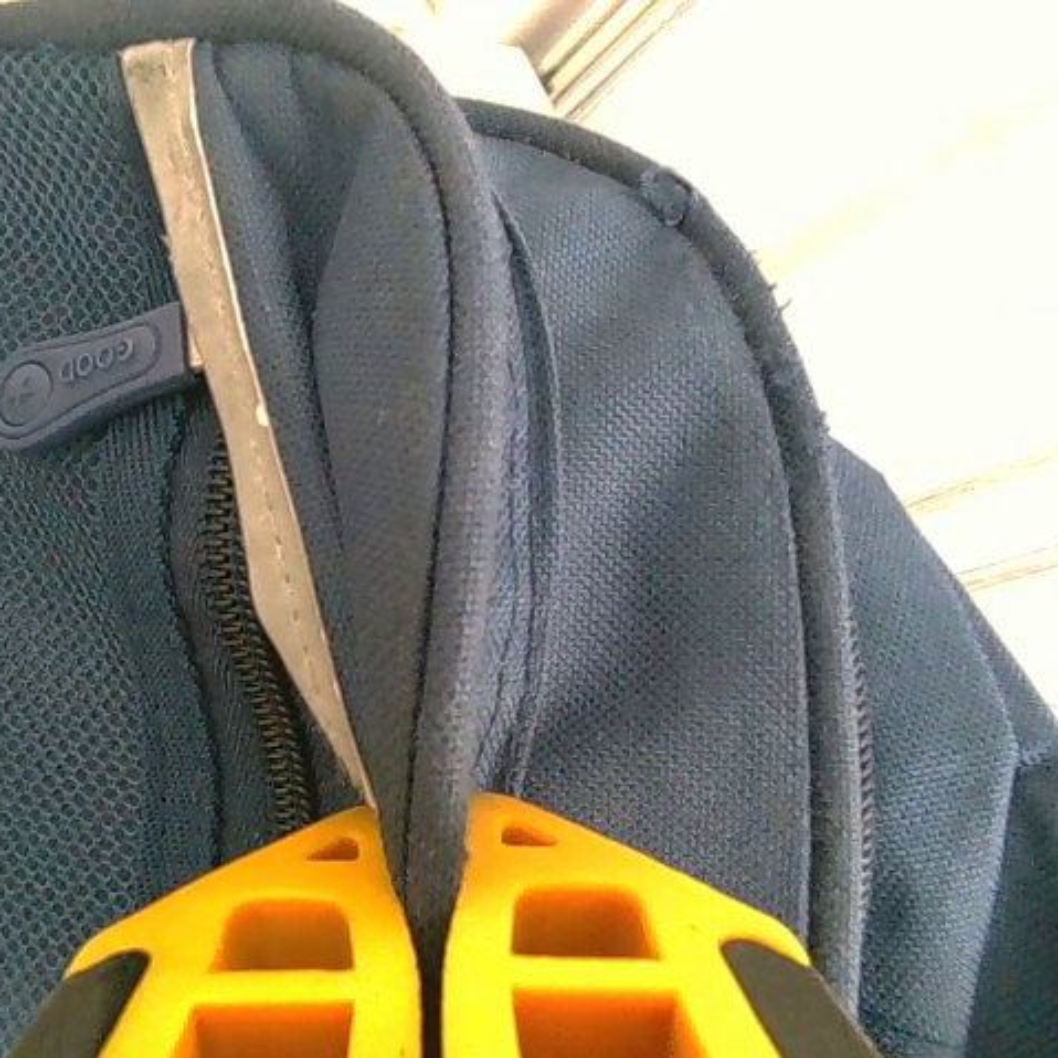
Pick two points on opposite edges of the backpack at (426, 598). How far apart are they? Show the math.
Actual span ≈ 8.5 cm
Opposite edges: (426, 69), (426, 977)
Span in pixels = 977 - 69 = 908 px
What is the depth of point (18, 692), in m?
0.114
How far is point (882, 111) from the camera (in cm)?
63.6
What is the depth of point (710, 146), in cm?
72.5
